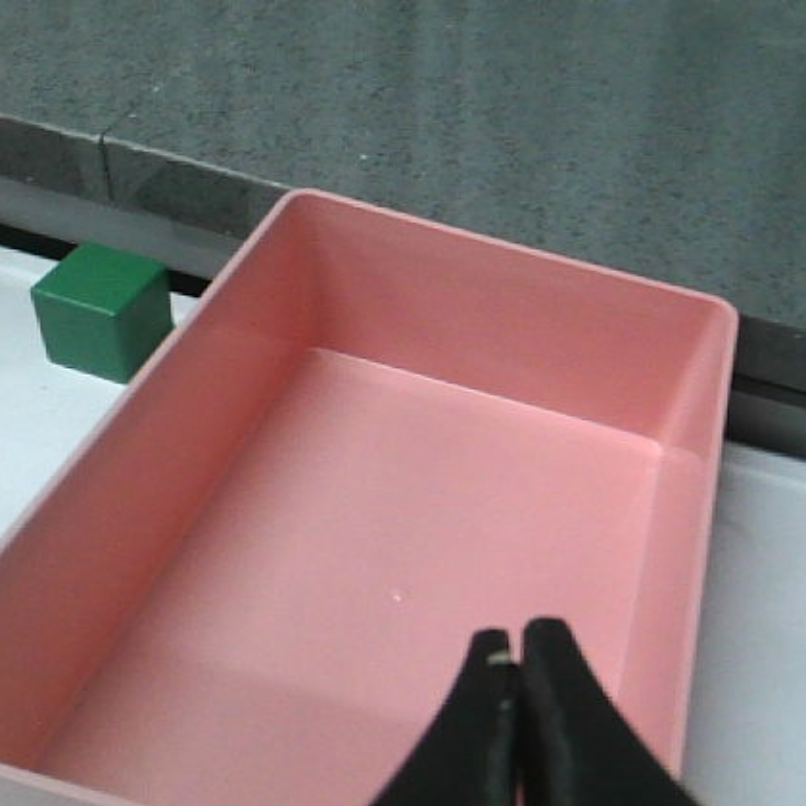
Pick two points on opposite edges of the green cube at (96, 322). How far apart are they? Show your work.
Actual span: about 6.7 cm
Edge pixels: (82, 371), (118, 252)
Span in pixels = sqrt((118 - 82)^2 + (371 - 252)^2) = 124 px
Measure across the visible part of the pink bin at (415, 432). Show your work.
Actual span: about 23.7 cm
Edge pixels: (44, 493), (690, 665)
Span in pixels = sqrt((690 - 44)^2 + (665 - 493)^2) = 669 px
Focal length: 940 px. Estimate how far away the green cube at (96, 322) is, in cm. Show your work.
Depth = focal length * actual span / span in pixels = 940 * 6.7 / 124 = 50.8 cm
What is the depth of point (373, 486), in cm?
48.5
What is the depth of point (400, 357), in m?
0.542
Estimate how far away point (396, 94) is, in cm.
58.5
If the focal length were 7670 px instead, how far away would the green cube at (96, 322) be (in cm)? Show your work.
Depth = focal length * actual span / span in pixels = 7670 * 6.7 / 124 = 414.4 cm
